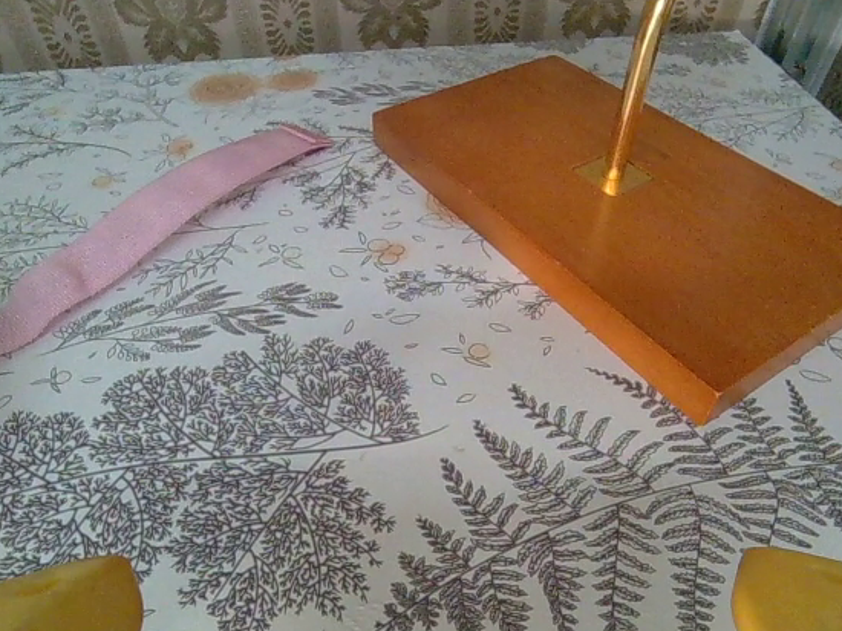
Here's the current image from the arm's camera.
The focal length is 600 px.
Left or right of the claw is the pink strap at [135, 235]?
A: right B: left
B

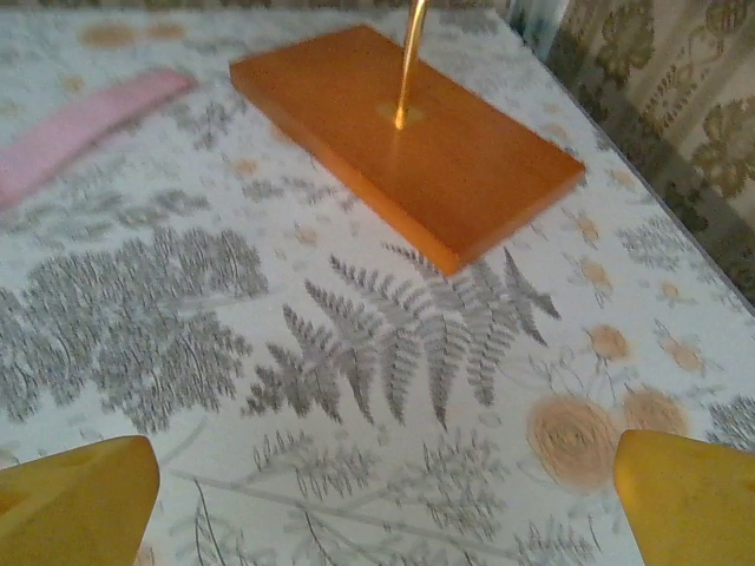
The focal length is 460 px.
Left or right of the claw is the pink strap at [83, 131]?
A: right B: left
B

